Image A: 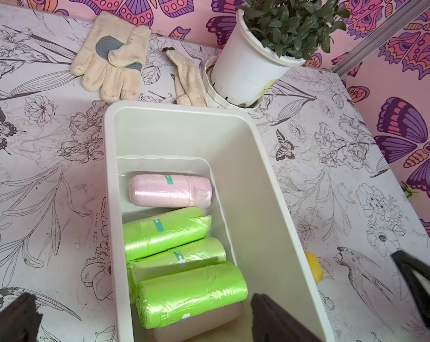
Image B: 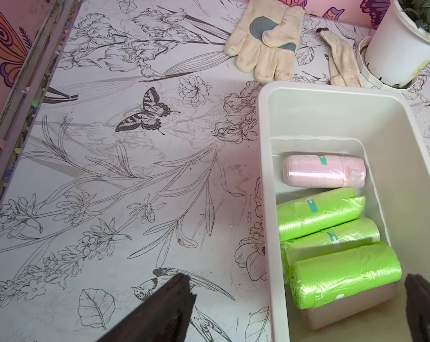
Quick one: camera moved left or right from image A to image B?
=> left
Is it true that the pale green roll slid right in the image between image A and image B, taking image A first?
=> yes
